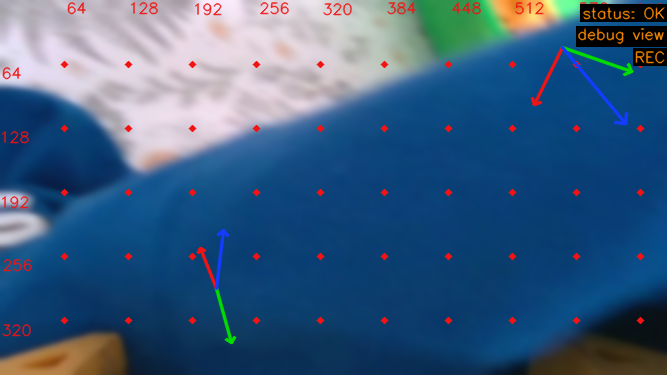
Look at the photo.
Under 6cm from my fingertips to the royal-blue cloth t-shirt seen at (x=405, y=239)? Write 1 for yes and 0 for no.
1
